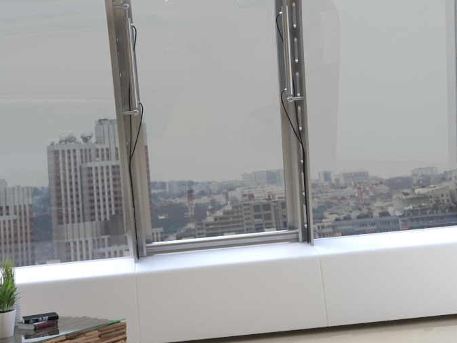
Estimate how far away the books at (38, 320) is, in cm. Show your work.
Edge pixels: (18, 324), (58, 319)
Actual size: about 26.8 cm
Apparent size = sqrt((58 - 18)^2 + (324 - 319)^2) = 40 px
Focal length: about 600 px
Depth = focal length * actual size / apparent size = 600 * 26.8 / 40 = 402.0 cm
